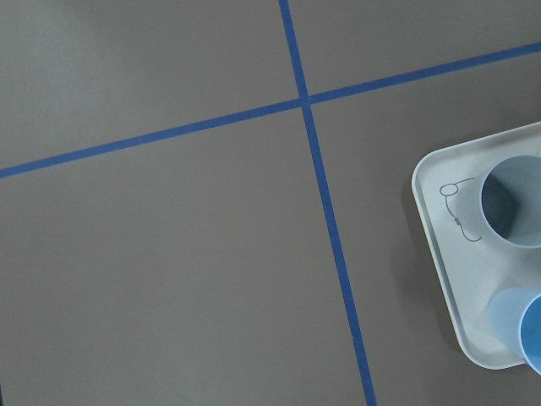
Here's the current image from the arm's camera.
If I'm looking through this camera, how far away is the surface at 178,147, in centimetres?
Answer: 43.6 centimetres
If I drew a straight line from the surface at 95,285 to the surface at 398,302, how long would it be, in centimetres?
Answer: 32.5 centimetres
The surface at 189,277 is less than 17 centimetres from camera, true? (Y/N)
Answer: N
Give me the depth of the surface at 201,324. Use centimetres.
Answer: 41.8 centimetres
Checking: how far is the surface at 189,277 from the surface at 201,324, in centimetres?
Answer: 5.2 centimetres
